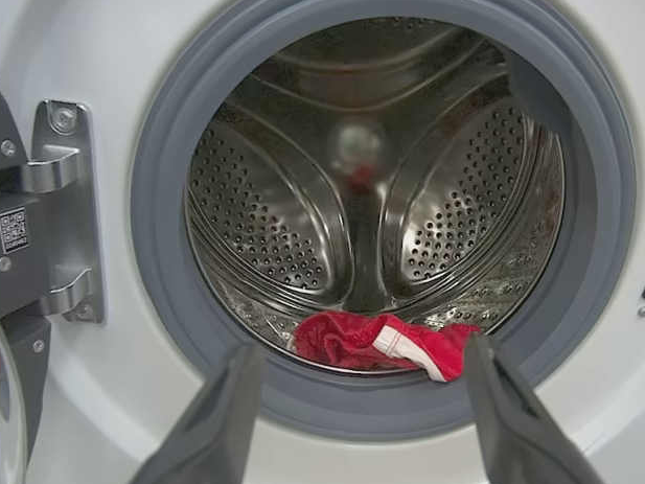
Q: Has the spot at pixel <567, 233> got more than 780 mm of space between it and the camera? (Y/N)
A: N
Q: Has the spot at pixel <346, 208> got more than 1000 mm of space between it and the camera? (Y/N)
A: N
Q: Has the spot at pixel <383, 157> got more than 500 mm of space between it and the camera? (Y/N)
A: Y
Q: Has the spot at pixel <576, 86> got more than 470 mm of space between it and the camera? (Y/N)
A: N
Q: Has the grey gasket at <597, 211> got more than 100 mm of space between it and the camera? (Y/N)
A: Y
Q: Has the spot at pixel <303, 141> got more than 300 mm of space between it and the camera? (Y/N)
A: Y
